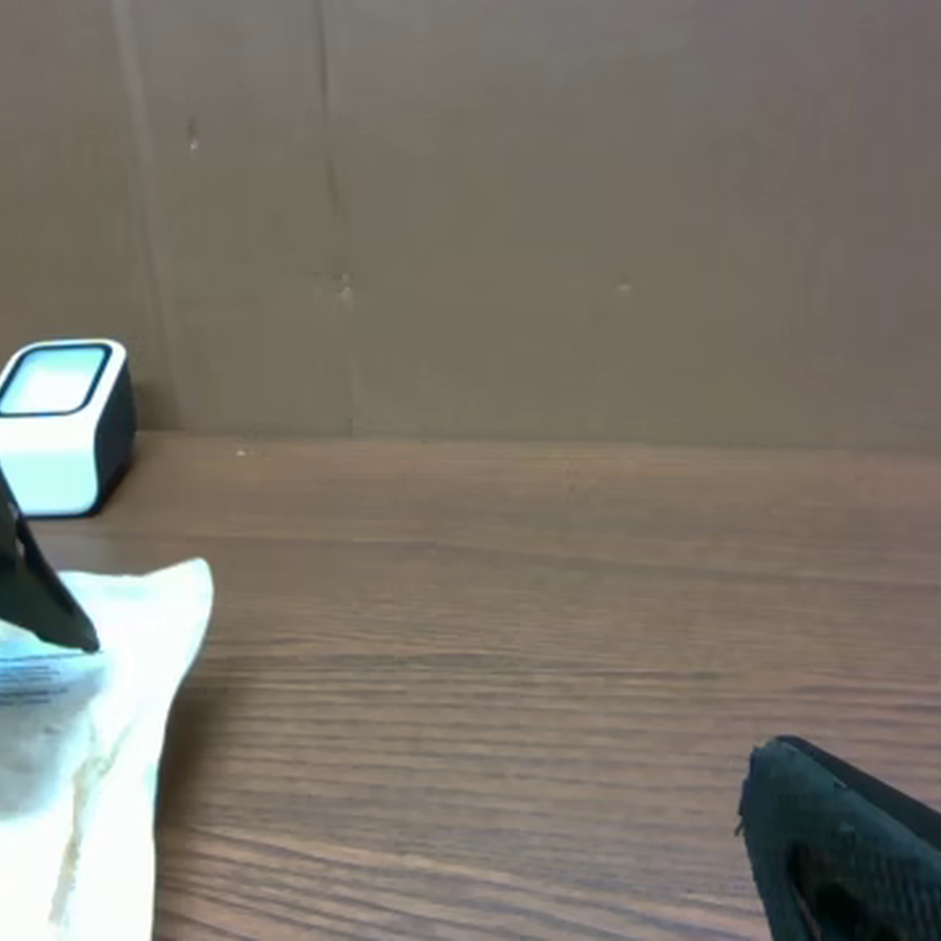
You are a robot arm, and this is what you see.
**Determine if the end effector, advanced 30 centimetres along its pointing direction, would still be short of the beige pouch. Answer in JSON.**
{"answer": false}

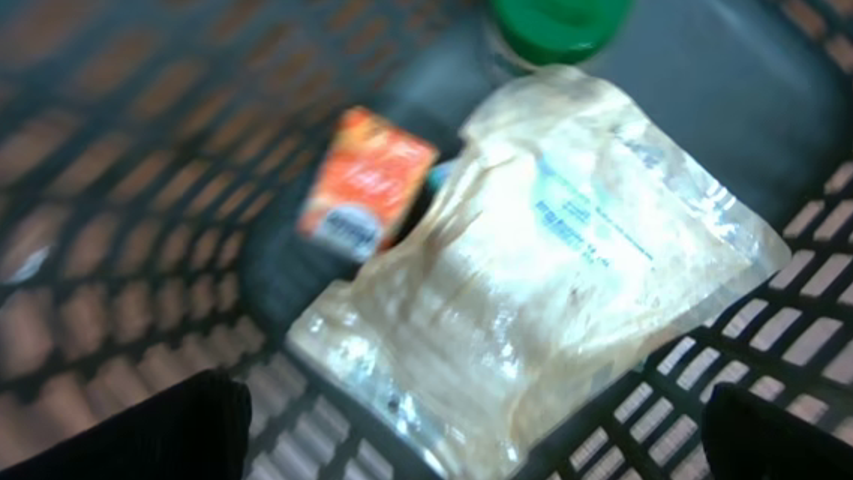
**Determine if the end effector, advanced 12 centimetres along its pointing direction, would still be short of the orange packet. Answer in JSON.**
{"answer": true}

